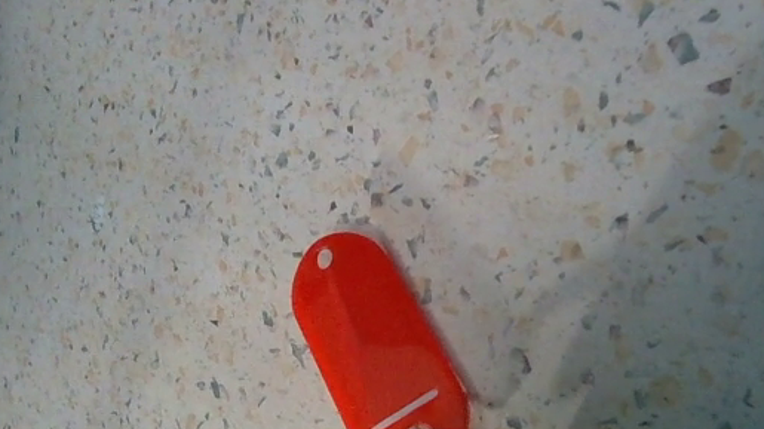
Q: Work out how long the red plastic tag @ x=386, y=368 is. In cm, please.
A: about 3.9 cm
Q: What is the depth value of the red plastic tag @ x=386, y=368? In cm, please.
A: about 10.3 cm
